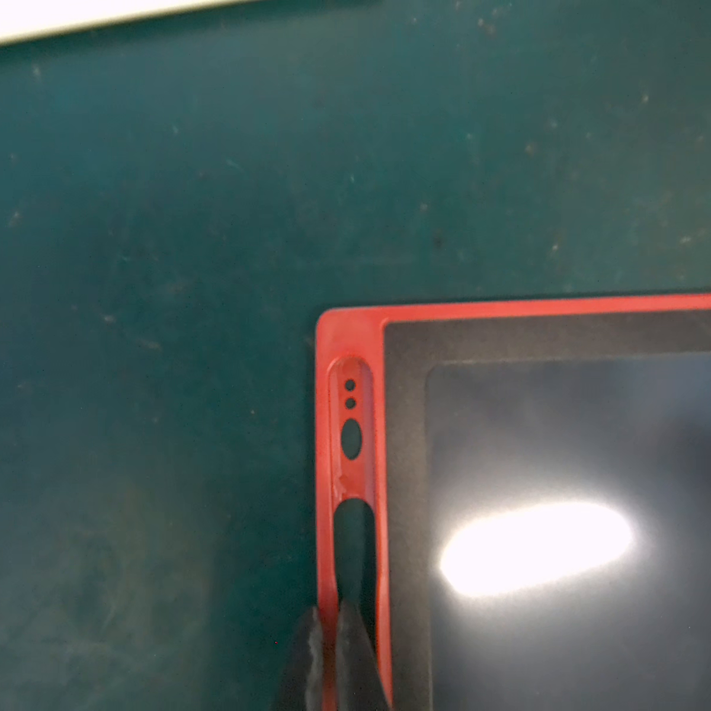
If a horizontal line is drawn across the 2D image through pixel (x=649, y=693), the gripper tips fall above it.
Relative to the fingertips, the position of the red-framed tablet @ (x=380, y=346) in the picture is higher.
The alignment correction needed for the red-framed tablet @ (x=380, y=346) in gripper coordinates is 11 millimetres to the right and 55 millimetres up.
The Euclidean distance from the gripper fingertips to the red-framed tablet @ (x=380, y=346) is 59 millimetres.
